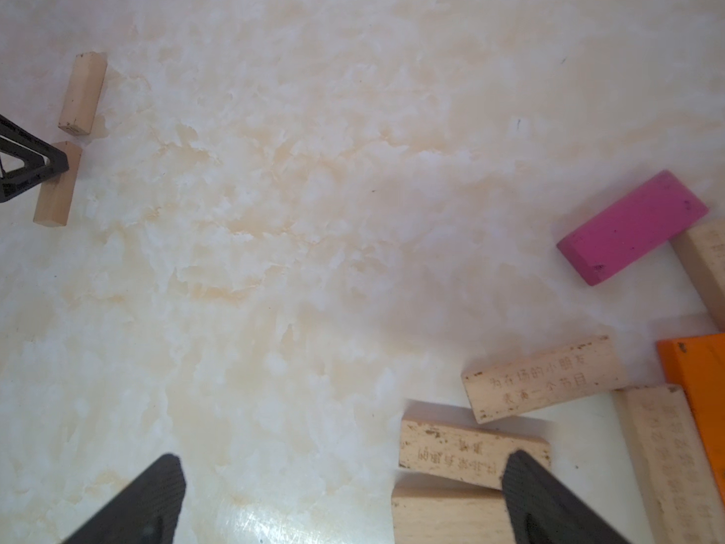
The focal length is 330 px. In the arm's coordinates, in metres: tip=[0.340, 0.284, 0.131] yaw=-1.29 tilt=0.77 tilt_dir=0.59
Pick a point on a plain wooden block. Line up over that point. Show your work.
Plain wooden block: pixel (689, 521)
Where the gripper would land: (393, 422)
Offset right in the image ≈ 0.133 m
Offset up in the image ≈ -0.033 m
Image right, in the arm's axes = (cos(yaw), sin(yaw)) = (cos(-1.29), sin(-1.29)) = (0.277, -0.961)
Image up, in the arm's axes = (-sin(yaw), cos(yaw)) = (0.961, 0.277)
Move = offset right * image right + offset up * image up = 0.133 * (0.277, -0.961) + (-0.033) * (0.961, 0.277) = (0.005, -0.137) m
Goal = tip + move = (0.340, 0.284) + (0.005, -0.137) = (0.345, 0.147) m
Distance to move = sqrt(0.005^2 + (-0.137)^2) = 0.137 m
Lined up before moving (within 0.02 m)? 0.137 >= 0.02, so no
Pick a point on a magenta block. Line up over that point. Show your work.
Magenta block: pixel (656, 212)
Where the gripper would land: (393, 422)
Offset right in the image ≈ 0.143 m
Offset up in the image ≈ 0.103 m
Image right, in the arm's axes = (cos(yaw), sin(yaw)) = (cos(-1.29), sin(-1.29)) = (0.277, -0.961)
Image up, in the arm's axes = (-sin(yaw), cos(yaw)) = (0.961, 0.277)
Move = offset right * image right + offset up * image up = 0.143 * (0.277, -0.961) + 0.103 * (0.961, 0.277) = (0.139, -0.109) m
Goal = tip + move = (0.340, 0.284) + (0.139, -0.109) = (0.479, 0.175) m
Distance to move = sqrt(0.139^2 + (-0.109)^2) = 0.177 m
Lined up before moving (within 0.02 m)? 0.177 >= 0.02, so no
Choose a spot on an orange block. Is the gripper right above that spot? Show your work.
Orange block: pixel (712, 363)
Where the gripper would land: (393, 422)
Offset right in the image ≈ 0.154 m
Offset up in the image ≈ 0.032 m
Image right, in the arm's axes = (cos(yaw), sin(yaw)) = (cos(-1.29), sin(-1.29)) = (0.277, -0.961)
Image up, in the arm's axes = (-sin(yaw), cos(yaw)) = (0.961, 0.277)
Move = offset right * image right + offset up * image up = 0.154 * (0.277, -0.961) + 0.032 * (0.961, 0.277) = (0.073, -0.139) m
Goal = tip + move = (0.340, 0.284) + (0.073, -0.139) = (0.413, 0.145) m
Distance to move = sqrt(0.073^2 + (-0.139)^2) = 0.157 m
Lined up (within 0.02 m)? 0.157 >= 0.02, so no
